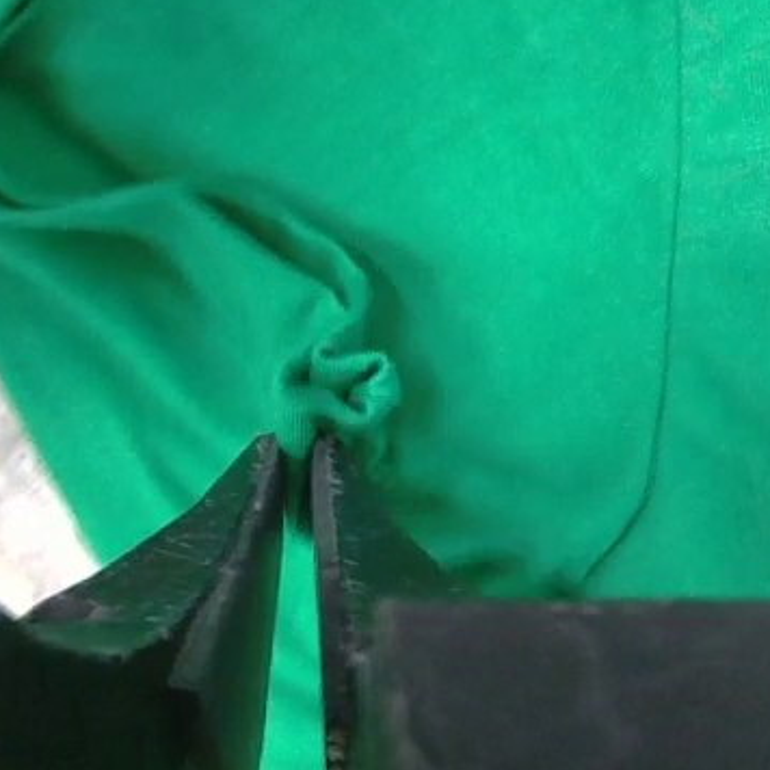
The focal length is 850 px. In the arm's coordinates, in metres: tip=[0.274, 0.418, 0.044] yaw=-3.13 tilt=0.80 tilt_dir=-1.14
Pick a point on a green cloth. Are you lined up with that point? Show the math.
Green cloth: pixel (556, 165)
Spot straight below the gripper: (342, 427)
Error right in the image ≈ 0.040 m
Error up in the image ≈ 0.050 m
Image right, in the arm's axes = (cos(yaw), sin(yaw)) = (cos(-3.13), sin(-3.13)) = (-1.000, -0.012)
Image up, in the arm's axes = (-sin(yaw), cos(yaw)) = (0.012, -1.000)
Move = error right · image right + error up · image up = 0.040 · (-1.000, -0.012) + 0.050 · (0.012, -1.000) = (-0.039, -0.050) m
Target = tip + move = (0.274, 0.418) + (-0.039, -0.050) = (0.235, 0.368) m
Distance to move = √((-0.039)² + (-0.050)²) = 0.063 m
Lined up (within 0.02 m)? 0.063 ≥ 0.02, so no
